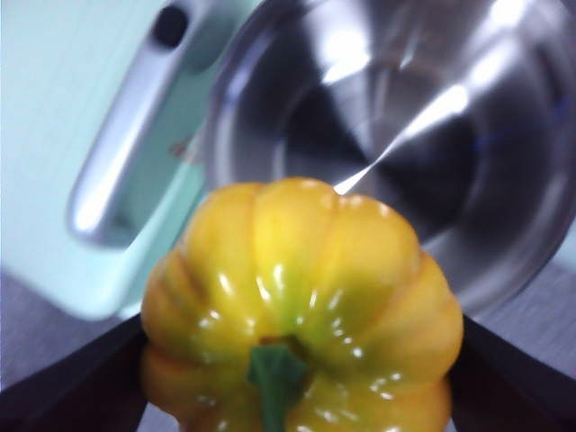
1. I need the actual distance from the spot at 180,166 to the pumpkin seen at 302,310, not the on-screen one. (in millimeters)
About 176 mm.
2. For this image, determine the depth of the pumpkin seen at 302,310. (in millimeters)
About 80 mm.
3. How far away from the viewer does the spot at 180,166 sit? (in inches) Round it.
About 9 in.
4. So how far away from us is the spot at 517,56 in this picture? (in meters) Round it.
About 0.17 m.
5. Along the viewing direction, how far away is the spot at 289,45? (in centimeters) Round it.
About 18 cm.
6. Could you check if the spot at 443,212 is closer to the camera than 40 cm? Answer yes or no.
Yes.
